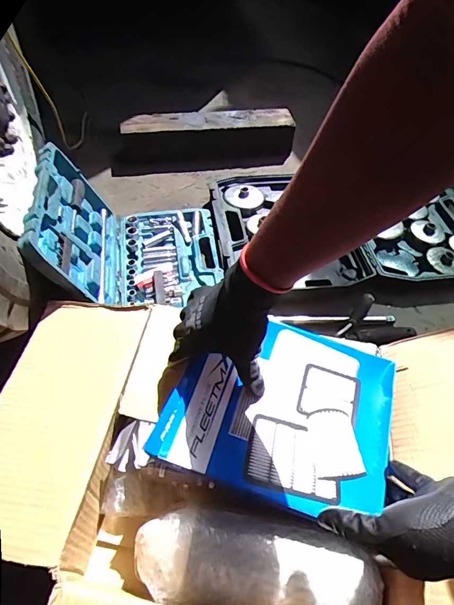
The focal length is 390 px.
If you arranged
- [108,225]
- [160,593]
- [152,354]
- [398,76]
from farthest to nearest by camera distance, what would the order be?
[108,225] > [152,354] > [160,593] > [398,76]

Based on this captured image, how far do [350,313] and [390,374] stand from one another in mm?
234

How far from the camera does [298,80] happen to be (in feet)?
4.612

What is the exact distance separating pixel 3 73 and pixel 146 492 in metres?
0.675

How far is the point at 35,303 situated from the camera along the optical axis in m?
0.568

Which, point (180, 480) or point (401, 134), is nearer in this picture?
point (401, 134)

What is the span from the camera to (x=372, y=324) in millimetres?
695

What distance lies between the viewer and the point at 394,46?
22.2 cm

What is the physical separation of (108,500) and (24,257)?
33.6 cm

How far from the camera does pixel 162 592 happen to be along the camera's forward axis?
0.377 meters

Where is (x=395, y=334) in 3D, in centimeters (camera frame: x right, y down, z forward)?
(29.3, 5.6, 67.3)

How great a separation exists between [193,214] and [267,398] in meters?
0.505

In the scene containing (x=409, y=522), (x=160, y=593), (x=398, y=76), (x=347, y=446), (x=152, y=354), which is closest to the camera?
(x=398, y=76)

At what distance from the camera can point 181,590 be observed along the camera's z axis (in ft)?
1.225

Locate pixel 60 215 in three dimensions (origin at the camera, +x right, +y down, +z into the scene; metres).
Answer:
(-0.274, -0.143, 0.639)

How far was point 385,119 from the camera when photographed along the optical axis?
0.252 m

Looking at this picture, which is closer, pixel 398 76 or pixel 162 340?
pixel 398 76

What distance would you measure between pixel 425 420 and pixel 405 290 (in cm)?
36.3

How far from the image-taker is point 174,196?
0.934 m

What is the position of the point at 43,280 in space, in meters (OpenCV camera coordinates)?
(-0.265, -0.032, 0.560)

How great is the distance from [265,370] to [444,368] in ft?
0.709

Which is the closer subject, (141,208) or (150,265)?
(150,265)

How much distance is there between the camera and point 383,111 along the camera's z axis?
0.249 meters
